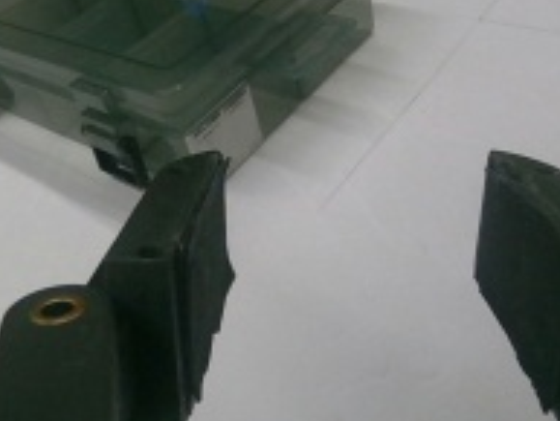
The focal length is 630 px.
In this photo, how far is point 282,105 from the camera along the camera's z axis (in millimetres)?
260

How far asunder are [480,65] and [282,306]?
0.14m

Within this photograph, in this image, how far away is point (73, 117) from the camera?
26.5 centimetres

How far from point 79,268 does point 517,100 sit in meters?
0.18

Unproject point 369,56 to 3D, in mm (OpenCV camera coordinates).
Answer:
(42, -71, 288)

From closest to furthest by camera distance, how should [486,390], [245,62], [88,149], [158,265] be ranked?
[158,265] → [486,390] → [245,62] → [88,149]

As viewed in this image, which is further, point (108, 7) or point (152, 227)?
point (108, 7)

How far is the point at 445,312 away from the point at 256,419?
0.06 m

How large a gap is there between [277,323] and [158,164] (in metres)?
0.08

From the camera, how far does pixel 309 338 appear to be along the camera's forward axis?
19.1cm

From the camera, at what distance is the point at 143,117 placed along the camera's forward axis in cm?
22.1

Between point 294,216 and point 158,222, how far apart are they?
0.478 ft

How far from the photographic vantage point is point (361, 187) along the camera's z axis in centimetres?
23.1

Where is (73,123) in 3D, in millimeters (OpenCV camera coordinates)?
(-87, -37, 269)

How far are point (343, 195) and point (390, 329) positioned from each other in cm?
5.9

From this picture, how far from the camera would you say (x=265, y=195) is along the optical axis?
23.8cm

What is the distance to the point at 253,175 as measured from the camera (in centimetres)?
24.7

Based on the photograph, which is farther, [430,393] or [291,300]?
[291,300]

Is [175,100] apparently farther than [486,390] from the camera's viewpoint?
Yes

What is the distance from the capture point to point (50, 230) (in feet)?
0.82

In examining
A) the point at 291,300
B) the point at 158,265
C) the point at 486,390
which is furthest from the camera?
the point at 291,300

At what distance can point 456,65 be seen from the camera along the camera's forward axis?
270 mm

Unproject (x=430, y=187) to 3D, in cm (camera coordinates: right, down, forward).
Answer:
(5.4, -0.8, 22.4)
